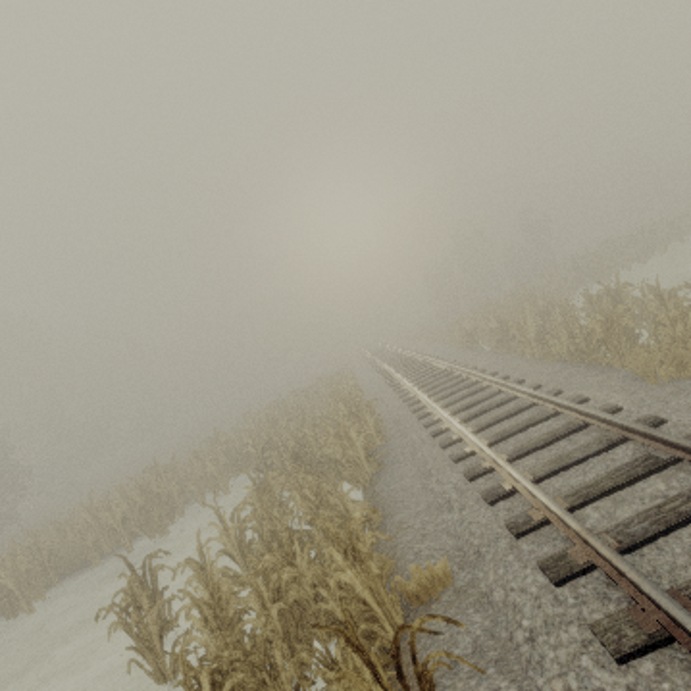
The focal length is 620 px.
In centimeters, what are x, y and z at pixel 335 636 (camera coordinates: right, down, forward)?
(-10, 340, 721)

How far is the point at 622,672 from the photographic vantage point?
13.0 feet

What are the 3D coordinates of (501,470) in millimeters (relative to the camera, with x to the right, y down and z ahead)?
(2190, 1755, 8526)

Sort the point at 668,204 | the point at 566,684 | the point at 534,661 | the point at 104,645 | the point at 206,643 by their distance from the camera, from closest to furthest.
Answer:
the point at 566,684
the point at 534,661
the point at 206,643
the point at 104,645
the point at 668,204

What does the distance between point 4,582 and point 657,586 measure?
58.4 ft

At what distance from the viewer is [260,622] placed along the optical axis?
729 cm

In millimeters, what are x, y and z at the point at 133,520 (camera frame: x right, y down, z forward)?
(-7217, 6037, 21446)

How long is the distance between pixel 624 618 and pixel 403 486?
657 centimetres

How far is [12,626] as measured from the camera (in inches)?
677

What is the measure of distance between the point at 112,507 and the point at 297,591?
1364 centimetres

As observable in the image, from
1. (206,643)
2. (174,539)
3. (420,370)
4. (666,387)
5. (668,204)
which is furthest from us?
(668,204)

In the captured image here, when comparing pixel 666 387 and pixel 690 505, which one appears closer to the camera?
pixel 690 505

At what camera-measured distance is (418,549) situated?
25.7ft

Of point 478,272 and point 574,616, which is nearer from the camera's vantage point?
point 574,616

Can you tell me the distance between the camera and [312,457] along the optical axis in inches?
621

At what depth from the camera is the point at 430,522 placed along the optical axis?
856cm

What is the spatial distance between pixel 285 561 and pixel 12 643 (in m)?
11.7

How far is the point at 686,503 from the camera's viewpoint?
5491 millimetres

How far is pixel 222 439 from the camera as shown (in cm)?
2671

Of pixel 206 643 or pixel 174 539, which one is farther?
pixel 174 539

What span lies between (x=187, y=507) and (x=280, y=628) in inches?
655

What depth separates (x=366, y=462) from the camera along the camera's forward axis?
42.7 ft
